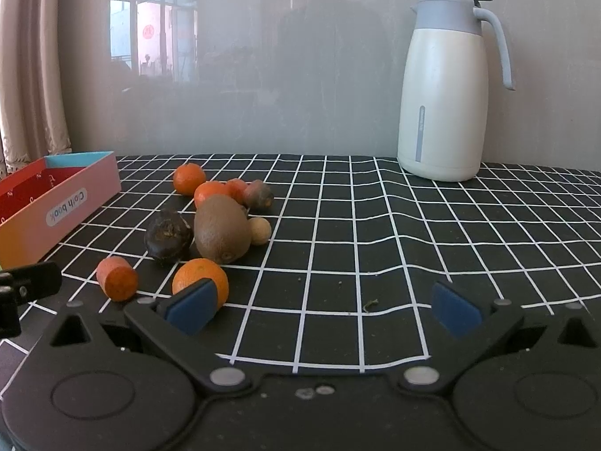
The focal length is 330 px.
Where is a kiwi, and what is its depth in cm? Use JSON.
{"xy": [221, 228], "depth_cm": 24.3}
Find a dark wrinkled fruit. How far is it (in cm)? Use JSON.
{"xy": [169, 236], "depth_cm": 25.5}
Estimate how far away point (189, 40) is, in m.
0.483
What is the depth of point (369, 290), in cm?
23.5
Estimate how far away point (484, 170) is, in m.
0.480
